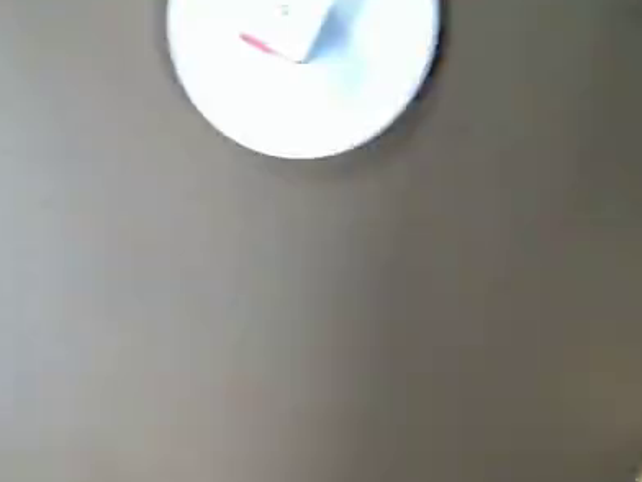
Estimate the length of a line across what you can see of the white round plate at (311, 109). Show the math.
Physical size ≈ 19.1 cm
Edges: (167, 29), (438, 29)
Size in the image = 438 − 167 = 271 px
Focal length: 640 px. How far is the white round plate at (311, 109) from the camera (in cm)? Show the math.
Depth = focal length × physical size ÷ size in the image = 640 × 19.1 ÷ 271 = 45.1 cm
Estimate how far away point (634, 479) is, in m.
0.54
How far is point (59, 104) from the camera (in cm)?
47.5
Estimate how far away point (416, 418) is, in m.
0.53
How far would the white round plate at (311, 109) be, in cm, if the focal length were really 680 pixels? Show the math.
Depth = focal length × physical size ÷ size in the image = 680 × 19.1 ÷ 271 = 47.9 cm
